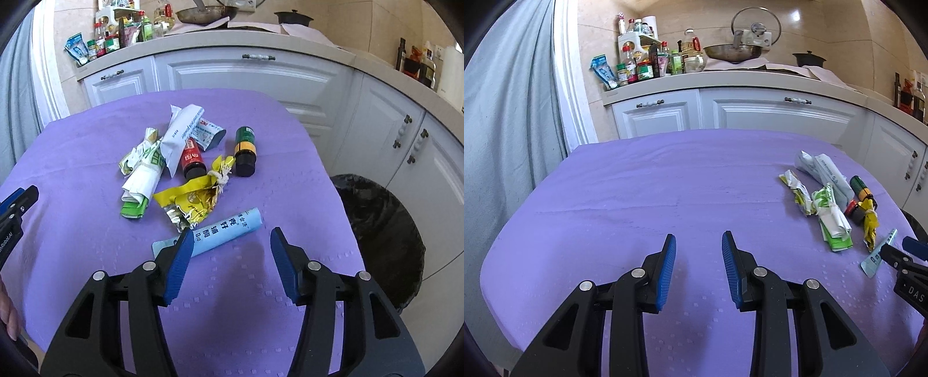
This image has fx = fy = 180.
[request] Tell me how much more distant the white cabinets at 777,115 is than the spot at 565,120.
[reply] 18.6 centimeters
[request] what is distance between the spot at 843,247 and the metal pan at 732,51
[reply] 86.5 centimeters
[request] I want to know how far the white cabinets at 777,115 is from the spot at 565,120.
[reply] 78.6 centimeters
[request] Depth reading at the metal pan at 732,51?
[reply] 61.8 centimeters
[request] Distance of the spot at 750,74 from the lens?
[reply] 52.2 centimeters
[request] distance the spot at 670,344 and the spot at 623,157
[reply] 36.6 centimeters
